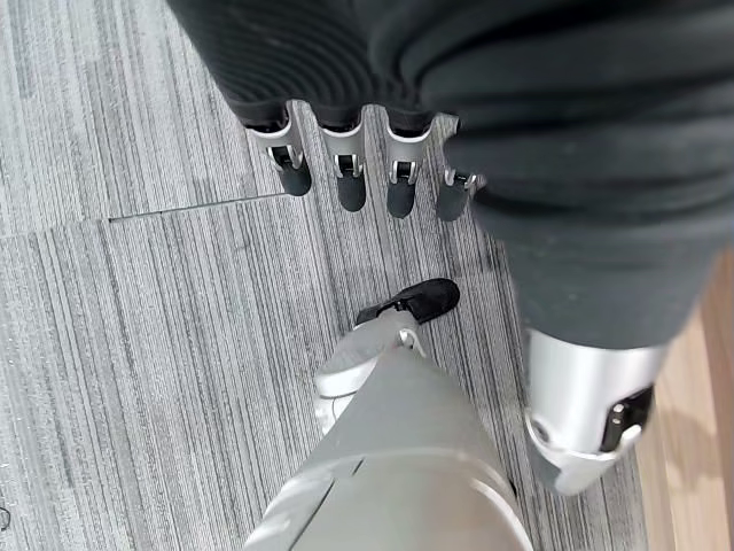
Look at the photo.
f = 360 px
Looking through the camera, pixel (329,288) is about 60.9 centimetres away.
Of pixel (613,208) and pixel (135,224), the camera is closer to pixel (613,208).
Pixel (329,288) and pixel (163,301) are 27.0 centimetres apart.
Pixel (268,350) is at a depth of 60.3 centimetres.
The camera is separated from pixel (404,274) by 61.8 centimetres.
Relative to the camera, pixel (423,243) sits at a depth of 62.0 centimetres.
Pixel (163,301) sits 58.7 centimetres from the camera.
